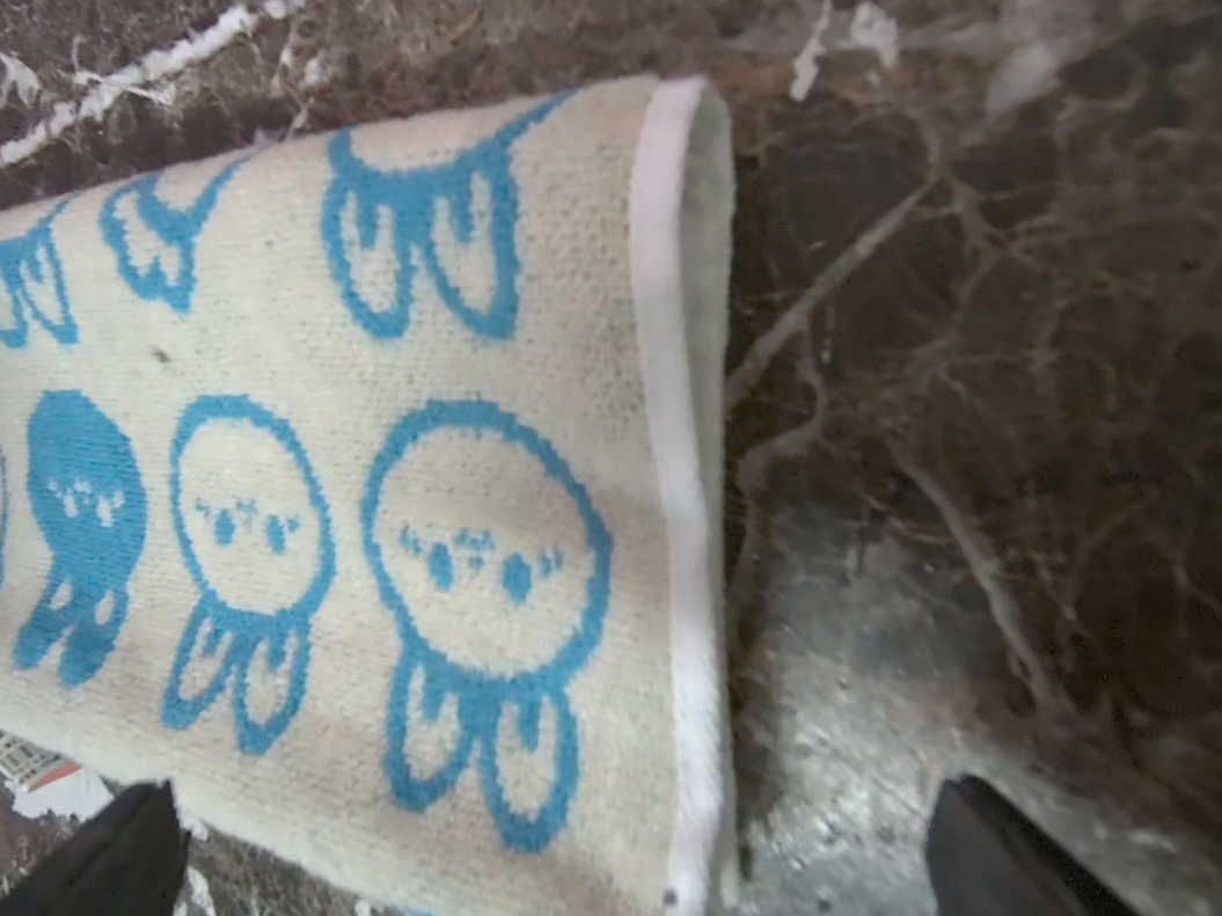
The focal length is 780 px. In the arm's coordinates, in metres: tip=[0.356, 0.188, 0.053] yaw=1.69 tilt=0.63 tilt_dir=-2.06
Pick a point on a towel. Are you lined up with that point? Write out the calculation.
Towel: pixel (290, 415)
Where the gripper would land if lowered vertically: (631, 722)
Gap right in the picture ≈ -0.066 m
Gap up in the picture ≈ 0.039 m
Picture right, in the arm's axes = (cos(yaw), sin(yaw)) = (cos(1.69), sin(1.69)) = (-0.119, 0.993)
Picture up, in the arm's axes = (-sin(yaw), cos(yaw)) = (-0.993, -0.119)
Move = gap right × picture right + gap up × picture up = -0.066 × (-0.119, 0.993) + 0.039 × (-0.993, -0.119) = (-0.031, -0.070) m
Target = tip + move = (0.356, 0.188) + (-0.031, -0.070) = (0.325, 0.118) m
Length of the move = √((-0.031)² + (-0.070)²) = 0.077 m
Lined up (within 0.02 m)? 0.077 ≥ 0.02, so no
